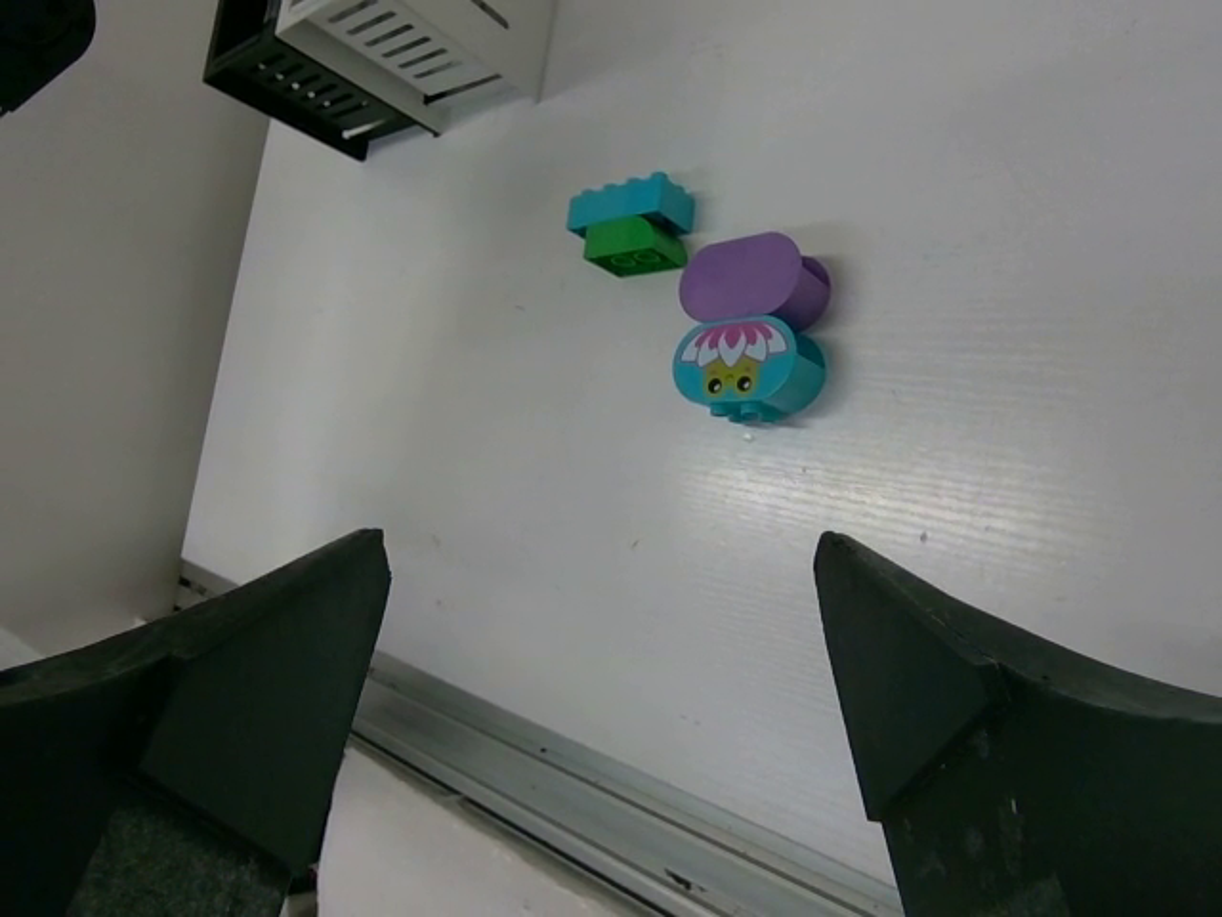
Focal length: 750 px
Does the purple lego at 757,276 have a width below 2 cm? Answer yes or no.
No.
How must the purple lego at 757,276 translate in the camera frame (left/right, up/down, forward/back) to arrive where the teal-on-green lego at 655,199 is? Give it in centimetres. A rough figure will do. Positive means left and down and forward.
[+4, -5, +5]
